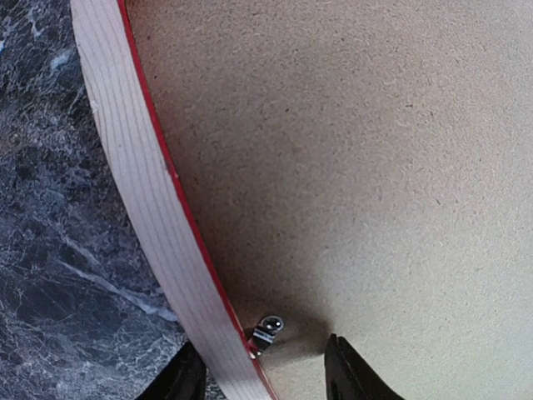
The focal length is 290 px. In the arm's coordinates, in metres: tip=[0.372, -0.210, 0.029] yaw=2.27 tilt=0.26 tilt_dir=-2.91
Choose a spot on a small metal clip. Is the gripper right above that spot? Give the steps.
Small metal clip: at (268, 329)
Spot straight below the gripper: (265, 347)
Offset right in the image ≈ 0.001 m
Offset up in the image ≈ 0.008 m
Image right, in the arm's axes = (cos(yaw), sin(yaw)) = (cos(2.27), sin(2.27)) = (-0.644, 0.765)
Image up, in the arm's axes = (-sin(yaw), cos(yaw)) = (-0.765, -0.644)
Move = offset right * image right + offset up * image up = 0.001 * (-0.644, 0.765) + 0.008 * (-0.765, -0.644) = (-0.007, -0.004) m
Target = tip + move = (0.372, -0.210) + (-0.007, -0.004) = (0.365, -0.214) m
Distance to move = sqrt((-0.007)^2 + (-0.004)^2) = 0.008 m
Lined up (within 0.02 m)? 0.008 < 0.02, so yes
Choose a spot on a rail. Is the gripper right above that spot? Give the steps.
Rail: at (137, 192)
Spot straight below the gripper: (265, 347)
Offset right in the image ≈ -0.036 m
Offset up in the image ≈ 0.059 m
Image right, in the arm's axes = (cos(yaw), sin(yaw)) = (cos(2.27), sin(2.27)) = (-0.644, 0.765)
Image up, in the arm's axes = (-sin(yaw), cos(yaw)) = (-0.765, -0.644)
Move = offset right * image right + offset up * image up = -0.036 * (-0.644, 0.765) + 0.059 * (-0.765, -0.644) = (-0.022, -0.066) m
Target = tip + move = (0.372, -0.210) + (-0.022, -0.066) = (0.350, -0.276) m
Distance to move = sqrt((-0.022)^2 + (-0.066)^2) = 0.070 m
Lined up (within 0.02 m)? 0.070 >= 0.02, so no
